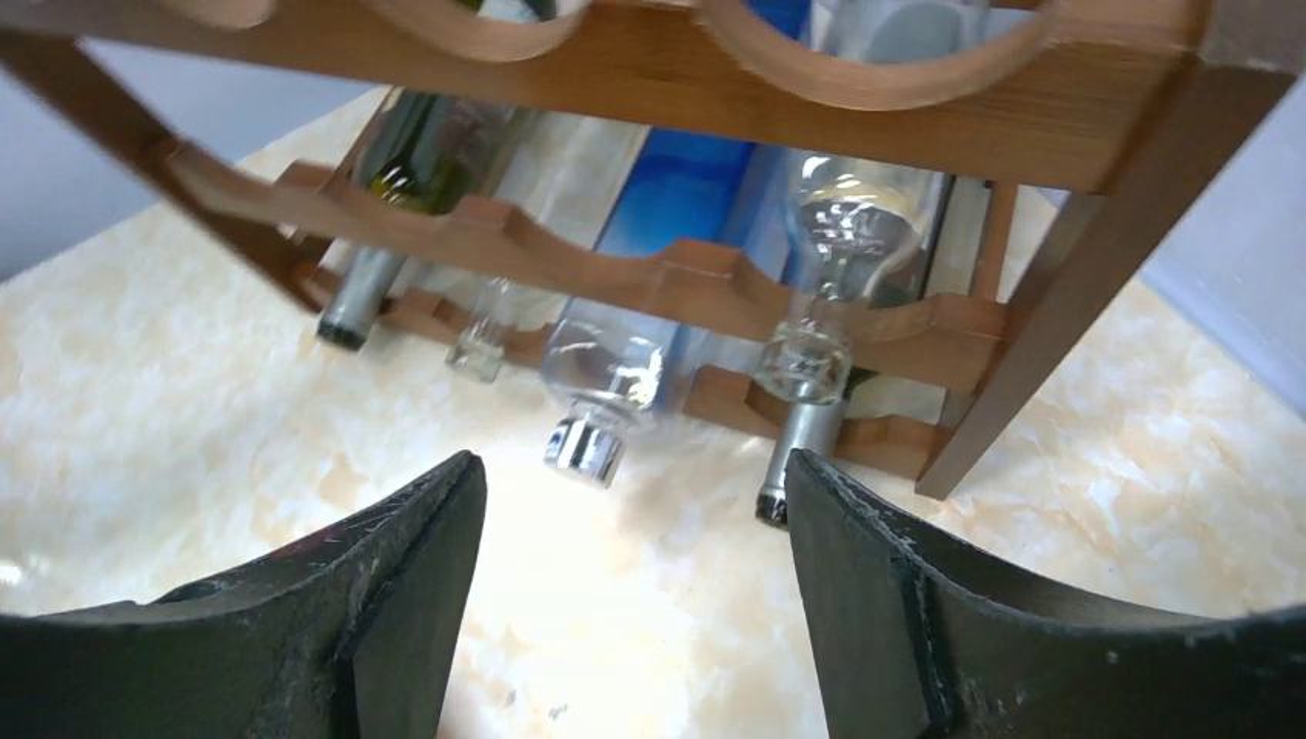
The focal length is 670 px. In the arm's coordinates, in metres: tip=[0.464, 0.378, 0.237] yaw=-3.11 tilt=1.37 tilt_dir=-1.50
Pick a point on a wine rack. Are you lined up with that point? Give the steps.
Wine rack: at (863, 139)
Spot straight below the gripper: (701, 614)
Gap right in the picture ≈ 0.056 m
Gap up in the picture ≈ 0.070 m
Picture right, in the arm's axes = (cos(yaw), sin(yaw)) = (cos(-3.11), sin(-3.11)) = (-1.000, -0.032)
Picture up, in the arm's axes = (-sin(yaw), cos(yaw)) = (0.032, -1.000)
Move = gap right · picture right + gap up · picture up = 0.056 · (-1.000, -0.032) + 0.070 · (0.032, -1.000) = (-0.054, -0.072) m
Goal = tip + move = (0.464, 0.378) + (-0.054, -0.072) = (0.410, 0.306) m
Length of the move = √((-0.054)² + (-0.072)²) = 0.090 m
Lined up (within 0.02 m)? 0.090 ≥ 0.02, so no
